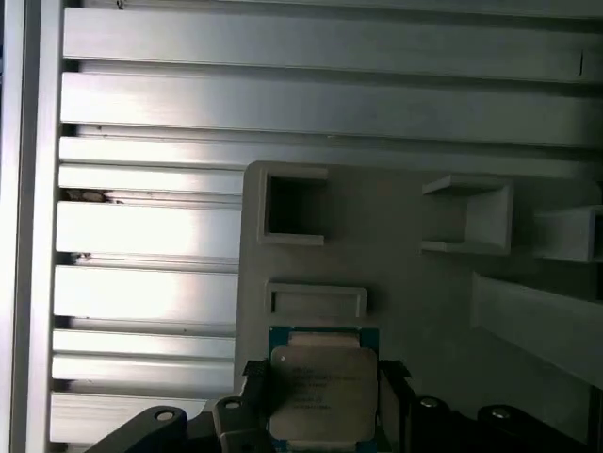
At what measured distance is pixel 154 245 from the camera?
229 millimetres

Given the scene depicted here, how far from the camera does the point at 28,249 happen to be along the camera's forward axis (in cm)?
22.9

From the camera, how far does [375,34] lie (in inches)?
8.94

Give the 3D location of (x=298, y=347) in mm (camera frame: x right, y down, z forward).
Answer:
(-1, 45, 144)

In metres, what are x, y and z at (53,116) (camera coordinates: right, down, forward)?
(-0.153, -0.071, 0.227)

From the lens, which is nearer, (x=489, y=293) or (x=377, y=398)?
(x=377, y=398)

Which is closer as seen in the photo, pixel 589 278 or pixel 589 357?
pixel 589 357

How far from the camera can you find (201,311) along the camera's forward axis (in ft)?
0.754

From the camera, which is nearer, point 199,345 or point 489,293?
point 489,293

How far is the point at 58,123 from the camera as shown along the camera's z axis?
228mm

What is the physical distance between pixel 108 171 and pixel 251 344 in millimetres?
138

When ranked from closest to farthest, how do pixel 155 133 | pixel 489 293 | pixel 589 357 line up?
1. pixel 589 357
2. pixel 489 293
3. pixel 155 133

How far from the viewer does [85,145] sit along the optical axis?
0.229m

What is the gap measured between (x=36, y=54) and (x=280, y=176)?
17.8 cm

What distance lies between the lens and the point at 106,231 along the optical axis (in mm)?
229

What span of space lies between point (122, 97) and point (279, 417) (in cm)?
20.3

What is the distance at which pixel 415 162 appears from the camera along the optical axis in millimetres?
229

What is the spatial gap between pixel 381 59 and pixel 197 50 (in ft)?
0.370

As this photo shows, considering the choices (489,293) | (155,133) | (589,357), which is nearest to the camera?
(589,357)

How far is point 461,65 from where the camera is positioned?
0.227 m

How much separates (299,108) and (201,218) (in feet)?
0.296

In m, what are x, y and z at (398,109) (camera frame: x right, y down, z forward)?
(0.059, -0.075, 0.228)

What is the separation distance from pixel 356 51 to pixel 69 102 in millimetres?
180
